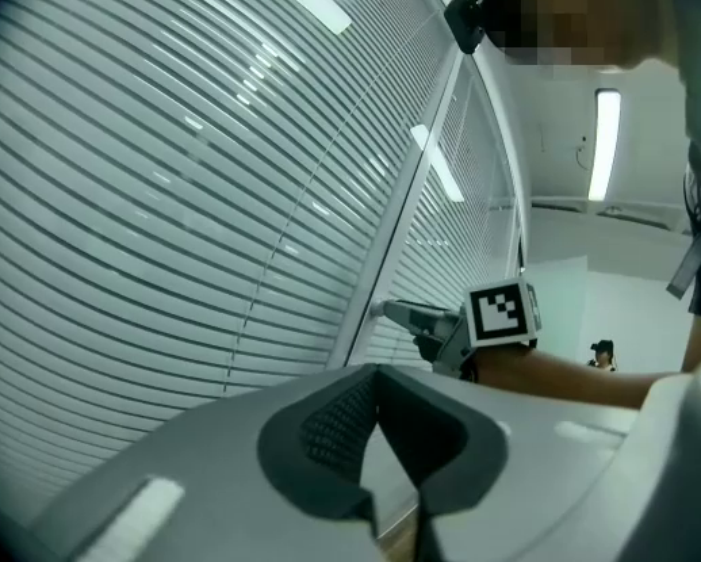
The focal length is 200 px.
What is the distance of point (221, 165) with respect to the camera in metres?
0.188

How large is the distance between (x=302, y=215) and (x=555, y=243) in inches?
119.50

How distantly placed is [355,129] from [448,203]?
0.364 metres

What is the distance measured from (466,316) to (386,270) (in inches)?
6.69

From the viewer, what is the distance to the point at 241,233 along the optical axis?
8.68 inches

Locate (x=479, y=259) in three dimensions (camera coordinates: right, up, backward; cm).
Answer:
(54.4, 8.8, -75.4)

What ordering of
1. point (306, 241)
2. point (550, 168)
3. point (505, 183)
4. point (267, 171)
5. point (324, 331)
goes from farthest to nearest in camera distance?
point (550, 168)
point (505, 183)
point (324, 331)
point (306, 241)
point (267, 171)

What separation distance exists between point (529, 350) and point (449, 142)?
597 mm

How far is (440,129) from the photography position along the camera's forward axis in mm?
385

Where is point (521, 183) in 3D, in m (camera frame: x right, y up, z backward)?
(1.524, 0.876, -1.334)

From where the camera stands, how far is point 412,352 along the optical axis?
1.674ft

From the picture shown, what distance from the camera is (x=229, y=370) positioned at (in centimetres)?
23.1

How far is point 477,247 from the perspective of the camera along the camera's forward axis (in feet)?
2.335

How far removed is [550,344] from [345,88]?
2647mm

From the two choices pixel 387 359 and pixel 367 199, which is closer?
pixel 367 199

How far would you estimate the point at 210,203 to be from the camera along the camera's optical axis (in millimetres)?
192

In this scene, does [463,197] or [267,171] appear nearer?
[267,171]

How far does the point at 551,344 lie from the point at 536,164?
2167 millimetres

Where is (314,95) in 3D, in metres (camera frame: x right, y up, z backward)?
(-0.060, 0.263, -0.228)

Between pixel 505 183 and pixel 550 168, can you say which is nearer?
pixel 505 183

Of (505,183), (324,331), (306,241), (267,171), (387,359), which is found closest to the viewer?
(267,171)

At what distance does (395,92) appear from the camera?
318 millimetres

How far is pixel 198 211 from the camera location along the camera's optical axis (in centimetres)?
18.5
